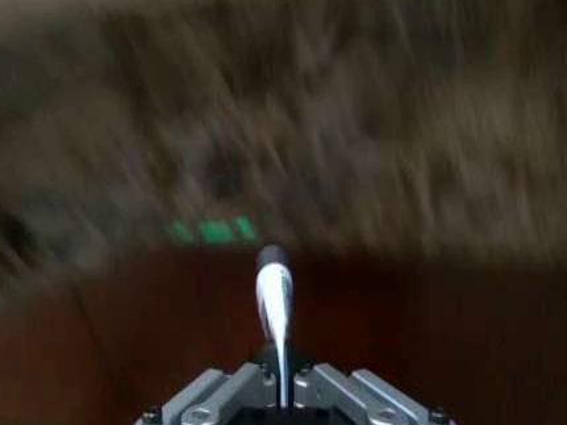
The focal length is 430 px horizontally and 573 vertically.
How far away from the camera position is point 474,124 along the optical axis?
0.282 m

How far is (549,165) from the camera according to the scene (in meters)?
0.292

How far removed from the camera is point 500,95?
0.269 meters

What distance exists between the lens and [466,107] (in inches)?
10.88

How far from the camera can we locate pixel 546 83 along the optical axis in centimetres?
26.0

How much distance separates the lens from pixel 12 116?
285mm

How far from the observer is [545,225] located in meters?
0.316
